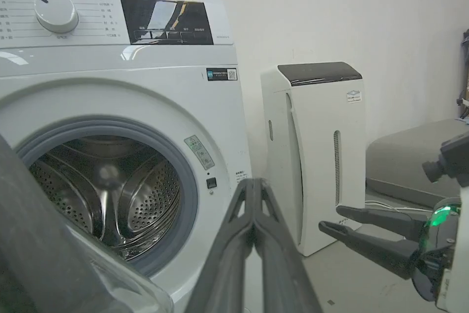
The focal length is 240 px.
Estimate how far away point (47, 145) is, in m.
0.37
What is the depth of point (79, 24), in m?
0.35
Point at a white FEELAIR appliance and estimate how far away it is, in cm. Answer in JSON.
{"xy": [313, 99], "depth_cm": 80.1}
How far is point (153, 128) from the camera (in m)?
0.45
